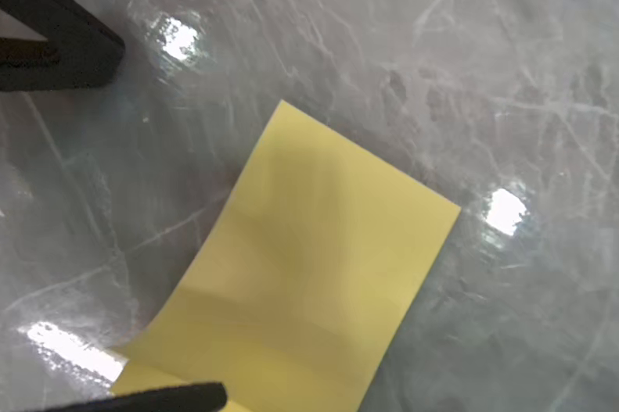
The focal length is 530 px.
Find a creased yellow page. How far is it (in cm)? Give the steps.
Location: (280, 318)
Endpoints: (199, 252), (380, 362)
Apparent span = √((380 − 199)² + (362 − 252)²) = 212 px
Physical span ≈ 5.1 cm
Distance = focal length × physical span ÷ apparent span = 530 × 5.1 ÷ 212 = 12.8 cm
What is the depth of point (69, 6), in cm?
11.9
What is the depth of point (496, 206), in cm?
13.7
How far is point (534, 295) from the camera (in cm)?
13.6
